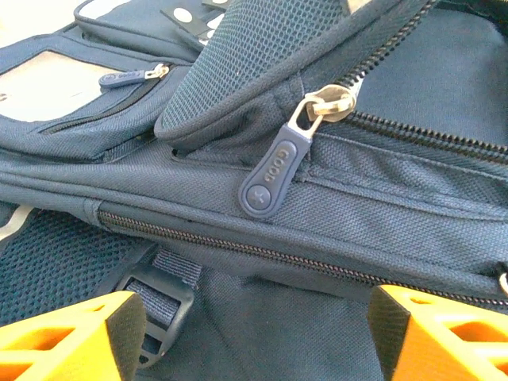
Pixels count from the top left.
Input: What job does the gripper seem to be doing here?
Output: Possibly working a bag's zipper.
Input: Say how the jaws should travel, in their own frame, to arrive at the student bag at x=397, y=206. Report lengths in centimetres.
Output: The student bag at x=397, y=206 is 4.9 cm right, 2.0 cm up and 2.4 cm forward.
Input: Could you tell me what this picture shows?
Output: It is a close-up of a navy blue fabric bag with zippers, mesh panels and a strap buckle, with two orange-yellow gripper fingers at the bottom edge.
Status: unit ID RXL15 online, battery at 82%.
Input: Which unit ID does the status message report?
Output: RXL15
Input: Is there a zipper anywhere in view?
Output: Yes, more than one.
